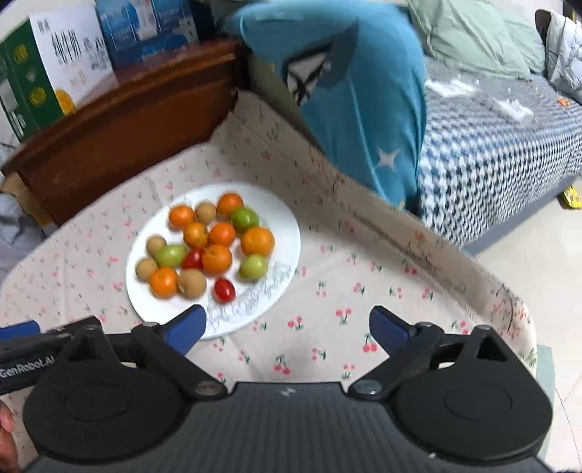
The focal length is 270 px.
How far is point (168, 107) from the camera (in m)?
0.37
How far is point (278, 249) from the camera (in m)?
0.28
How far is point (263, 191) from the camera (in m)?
0.33
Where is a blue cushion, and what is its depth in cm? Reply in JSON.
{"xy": [350, 59], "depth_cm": 16.3}
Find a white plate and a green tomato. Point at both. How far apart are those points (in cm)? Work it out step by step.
White plate: pixel (255, 298), depth ≈ 24.9 cm
Green tomato: pixel (253, 268), depth ≈ 25.3 cm
Gap in the image plane ≈ 2.7 cm
Depth gap = 25.3 − 24.9 = 0.4 cm
Total distance = √(gap in the image plane² + depth gap²) = √(2.7² + 0.4²) = 2.7 cm
